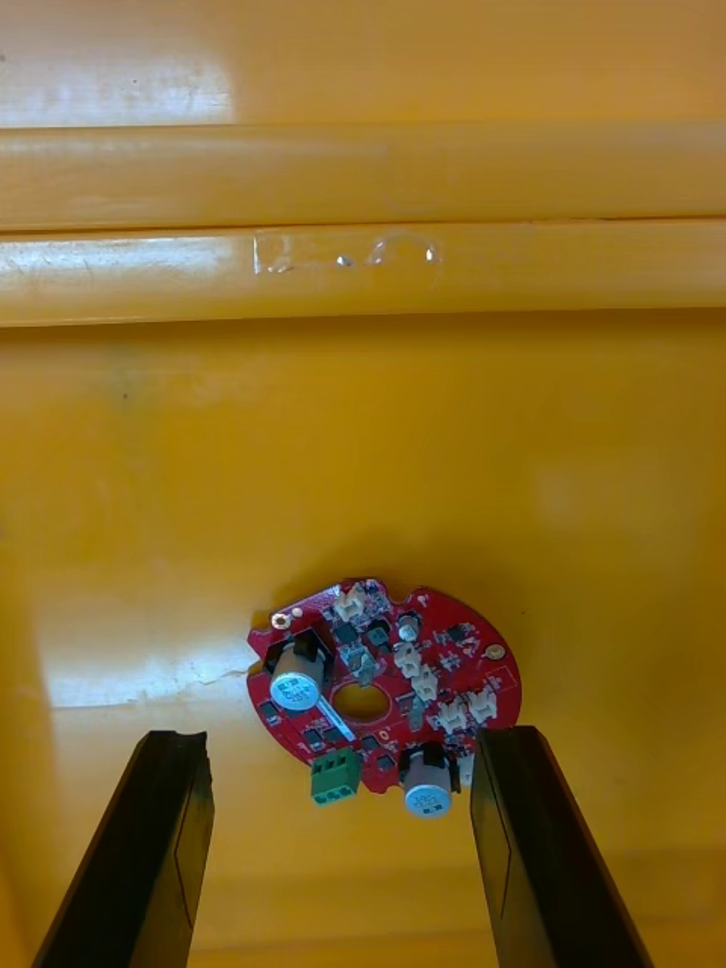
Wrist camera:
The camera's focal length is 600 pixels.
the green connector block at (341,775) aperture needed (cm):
1.7
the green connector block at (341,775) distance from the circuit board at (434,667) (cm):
5.4
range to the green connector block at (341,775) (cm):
20.6
